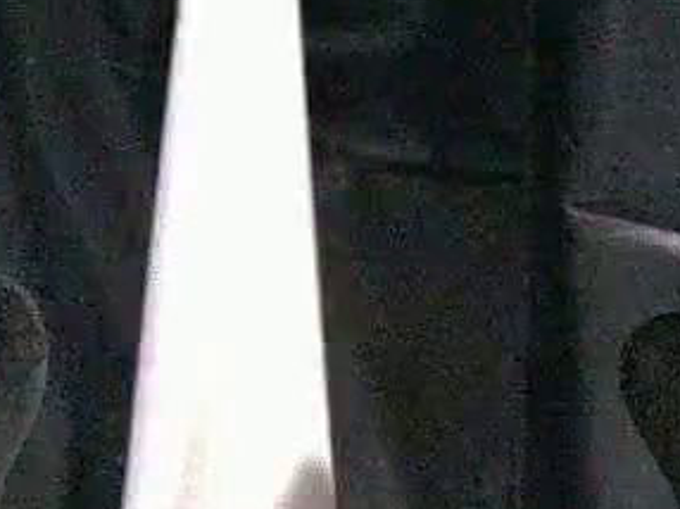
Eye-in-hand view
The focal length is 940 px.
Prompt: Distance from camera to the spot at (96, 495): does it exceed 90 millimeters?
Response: yes

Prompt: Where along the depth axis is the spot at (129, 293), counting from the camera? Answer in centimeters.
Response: 20.8 centimeters

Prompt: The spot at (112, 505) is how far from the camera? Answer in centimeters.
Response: 18.0 centimeters

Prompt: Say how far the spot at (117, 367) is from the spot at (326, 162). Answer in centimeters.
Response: 7.8 centimeters

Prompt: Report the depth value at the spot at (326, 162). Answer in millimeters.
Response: 241 millimeters

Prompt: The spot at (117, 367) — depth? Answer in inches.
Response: 7.8 inches

